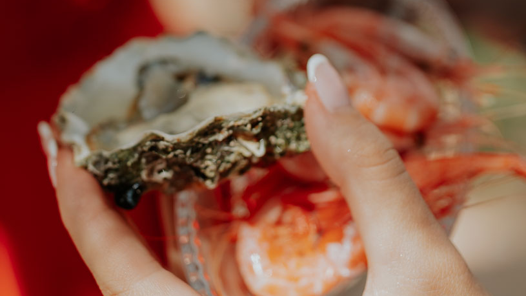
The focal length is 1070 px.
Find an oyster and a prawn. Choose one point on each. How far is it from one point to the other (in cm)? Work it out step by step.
Oyster: at (180, 116), depth ≈ 38.5 cm
Prawn: at (328, 234), depth ≈ 36.5 cm
Difference in the image plane ≈ 6.5 cm
Depth difference = 38.5 − 36.5 = 2.0 cm
Distance = √(difference in the image plane² + depth difference²) = √(6.5² + 2.0²) = 6.8 cm
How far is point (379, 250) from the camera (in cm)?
29.3
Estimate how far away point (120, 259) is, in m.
0.31
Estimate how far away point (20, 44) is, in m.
0.52
